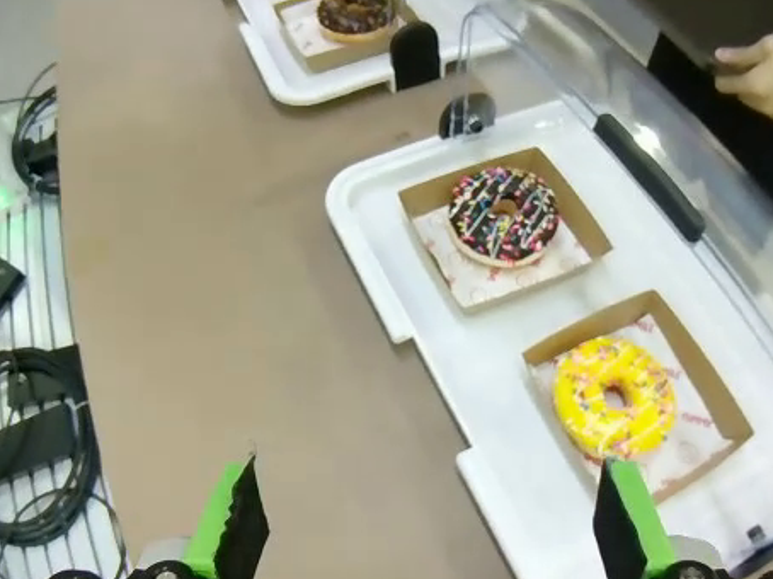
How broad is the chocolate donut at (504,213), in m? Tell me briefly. The chocolate donut at (504,213) measures 0.092 meters across.
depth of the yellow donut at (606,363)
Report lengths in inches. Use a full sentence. The camera sees the yellow donut at (606,363) at a depth of 17.0 inches.
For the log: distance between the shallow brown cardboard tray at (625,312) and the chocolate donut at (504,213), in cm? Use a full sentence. The 3D distance between the shallow brown cardboard tray at (625,312) and the chocolate donut at (504,213) comes to 13.5 centimeters.
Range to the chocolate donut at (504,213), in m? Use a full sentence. The chocolate donut at (504,213) appears at a camera distance of 0.525 meters.
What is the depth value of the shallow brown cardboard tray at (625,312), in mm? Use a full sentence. The range from the camera to the shallow brown cardboard tray at (625,312) is 470 millimeters.
